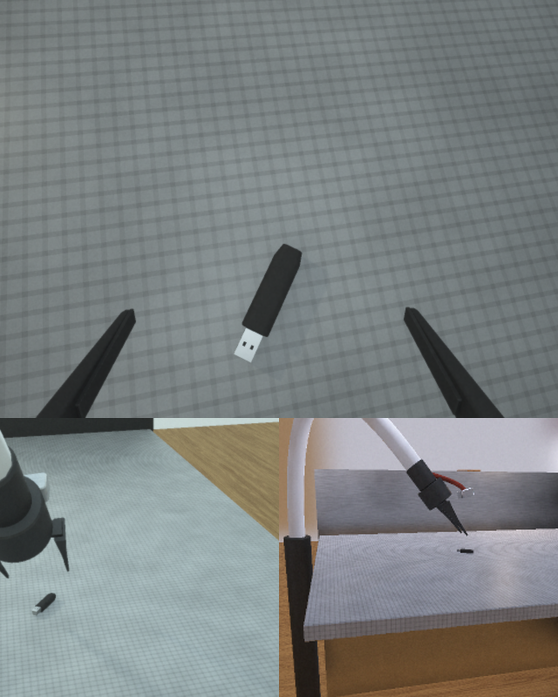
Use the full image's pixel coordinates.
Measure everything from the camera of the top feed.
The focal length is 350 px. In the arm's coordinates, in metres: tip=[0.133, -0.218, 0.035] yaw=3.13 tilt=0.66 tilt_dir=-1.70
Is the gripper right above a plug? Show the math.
Plug: at (269, 300)
Going straight down, the gripper lands at: (261, 310)
Offset right in the picture ≈ 0.003 m
Offset up in the picture ≈ 0.004 m
Picture right, in the arm's axes = (cos(yaw), sin(yaw)) = (cos(3.13), sin(3.13)) = (-1.000, 0.012)
Picture up, in the arm's axes = (-sin(yaw), cos(yaw)) = (-0.012, -1.000)
Move = offset right · picture right + offset up · picture up = 0.003 · (-1.000, 0.012) + 0.004 · (-0.012, -1.000) = (-0.003, -0.004) m
New position = tip + move = (0.133, -0.218) + (-0.003, -0.004) = (0.130, -0.222) m
Distance to move = √((-0.003)² + (-0.004)²) = 0.005 m
Lined up (within 0.02 m)? 0.005 < 0.02, so yes
